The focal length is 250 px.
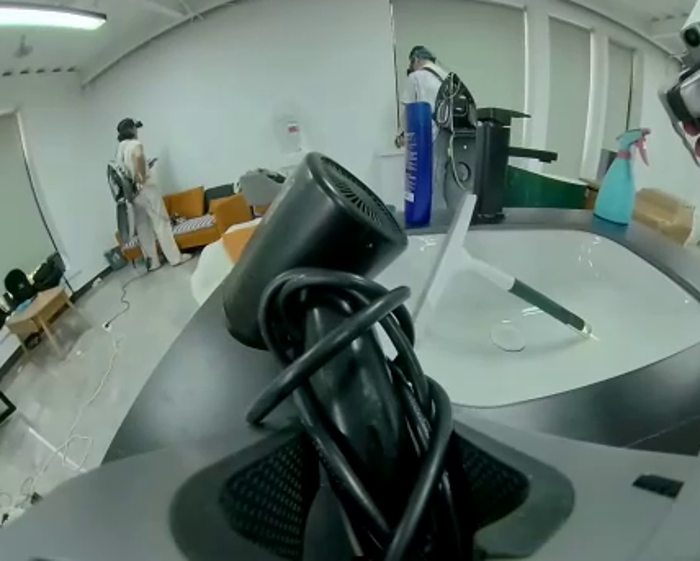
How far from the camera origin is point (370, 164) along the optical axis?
2.735 m

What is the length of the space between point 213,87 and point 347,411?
142.57 inches

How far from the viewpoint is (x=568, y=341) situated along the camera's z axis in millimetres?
288

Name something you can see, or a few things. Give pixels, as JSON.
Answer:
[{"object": "black hair dryer", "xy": [327, 244]}]

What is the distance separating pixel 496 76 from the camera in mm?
2183

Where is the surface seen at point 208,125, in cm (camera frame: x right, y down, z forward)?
(-173.7, -187.3, 257.3)

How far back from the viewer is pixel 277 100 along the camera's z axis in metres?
2.434

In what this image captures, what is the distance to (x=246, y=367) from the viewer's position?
17.6cm

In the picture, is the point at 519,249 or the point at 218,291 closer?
the point at 218,291

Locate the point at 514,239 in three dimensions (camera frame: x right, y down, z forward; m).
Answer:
(0.273, -0.072, 0.359)

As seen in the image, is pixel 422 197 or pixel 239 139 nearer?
pixel 422 197

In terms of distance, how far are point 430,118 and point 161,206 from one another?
3170mm

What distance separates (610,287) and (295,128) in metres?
2.840

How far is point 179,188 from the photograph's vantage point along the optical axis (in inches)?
116.89

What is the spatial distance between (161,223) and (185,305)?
1269 millimetres

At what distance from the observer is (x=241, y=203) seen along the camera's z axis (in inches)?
105.86

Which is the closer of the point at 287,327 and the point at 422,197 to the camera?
the point at 287,327

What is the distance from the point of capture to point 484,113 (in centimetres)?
31.3
